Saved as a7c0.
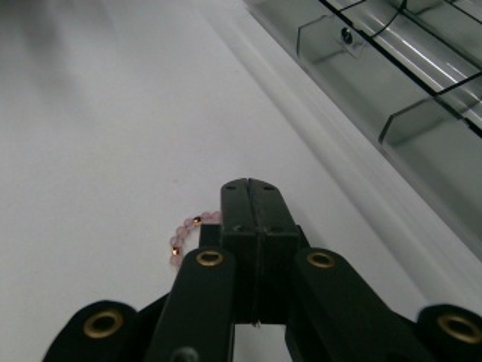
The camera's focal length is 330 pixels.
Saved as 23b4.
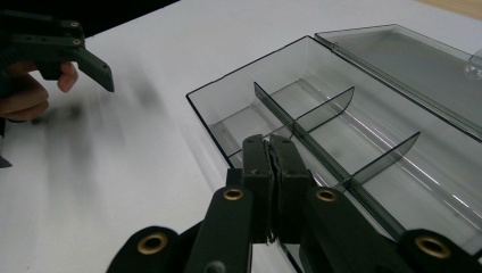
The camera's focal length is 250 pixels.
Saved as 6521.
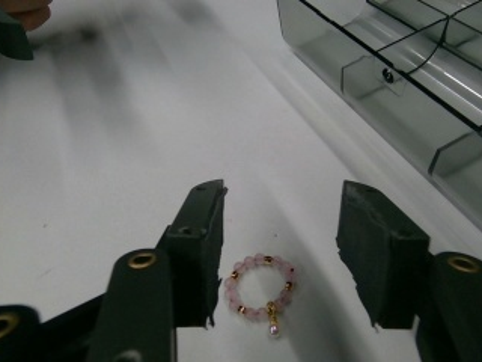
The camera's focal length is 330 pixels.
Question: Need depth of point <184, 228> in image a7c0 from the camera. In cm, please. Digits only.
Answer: 13.2

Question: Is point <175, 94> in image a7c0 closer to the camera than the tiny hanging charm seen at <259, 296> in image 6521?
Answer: nope

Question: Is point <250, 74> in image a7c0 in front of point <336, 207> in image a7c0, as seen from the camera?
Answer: nope

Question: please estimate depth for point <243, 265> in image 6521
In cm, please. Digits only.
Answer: 13.6

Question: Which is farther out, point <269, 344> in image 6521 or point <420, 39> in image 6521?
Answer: point <420, 39> in image 6521

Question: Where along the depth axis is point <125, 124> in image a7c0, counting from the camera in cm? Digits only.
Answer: 16.2

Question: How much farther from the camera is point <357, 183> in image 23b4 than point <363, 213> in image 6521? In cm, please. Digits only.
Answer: 7.9

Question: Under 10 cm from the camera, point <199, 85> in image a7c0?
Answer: nope

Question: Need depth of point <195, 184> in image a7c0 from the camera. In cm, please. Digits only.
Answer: 14.2

